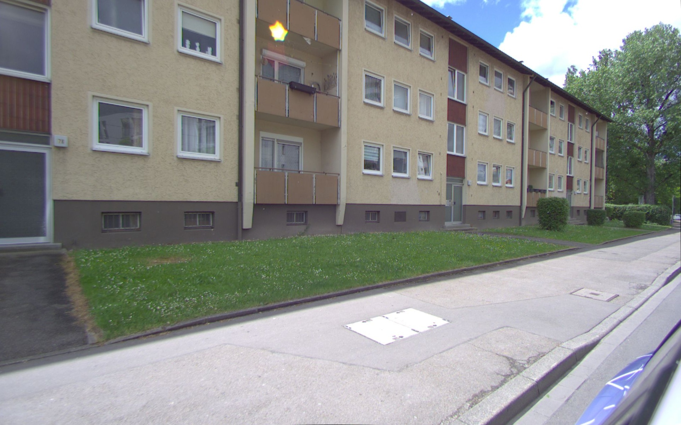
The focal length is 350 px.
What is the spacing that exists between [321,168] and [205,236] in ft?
17.9

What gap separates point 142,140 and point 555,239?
15311mm

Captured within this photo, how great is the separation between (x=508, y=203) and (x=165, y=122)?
19.7 meters

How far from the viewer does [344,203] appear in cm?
1311

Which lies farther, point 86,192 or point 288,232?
point 288,232

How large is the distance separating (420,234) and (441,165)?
572 cm

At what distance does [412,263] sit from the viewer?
24.7ft

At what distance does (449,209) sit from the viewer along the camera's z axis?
59.5 ft

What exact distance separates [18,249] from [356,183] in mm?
9966

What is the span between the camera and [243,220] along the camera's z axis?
1071cm

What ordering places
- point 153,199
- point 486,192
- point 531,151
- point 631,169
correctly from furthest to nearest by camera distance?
point 631,169 > point 531,151 > point 486,192 > point 153,199

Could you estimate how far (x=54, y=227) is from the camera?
315 inches

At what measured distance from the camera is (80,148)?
8.17m

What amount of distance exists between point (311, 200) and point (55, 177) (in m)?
6.93

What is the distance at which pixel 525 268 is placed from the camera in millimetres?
8225

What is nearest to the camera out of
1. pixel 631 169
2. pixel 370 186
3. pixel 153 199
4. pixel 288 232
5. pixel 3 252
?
pixel 3 252

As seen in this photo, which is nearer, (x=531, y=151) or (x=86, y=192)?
(x=86, y=192)

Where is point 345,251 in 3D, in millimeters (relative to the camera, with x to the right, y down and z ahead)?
(211, 963, 8074)

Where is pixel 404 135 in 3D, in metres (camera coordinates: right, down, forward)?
(3.04, -3.12, 15.52)

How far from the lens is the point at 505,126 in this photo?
21452mm

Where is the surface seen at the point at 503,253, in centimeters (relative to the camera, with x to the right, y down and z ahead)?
(448, 116, 944)

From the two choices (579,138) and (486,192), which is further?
(579,138)

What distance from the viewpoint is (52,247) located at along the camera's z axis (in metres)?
7.75
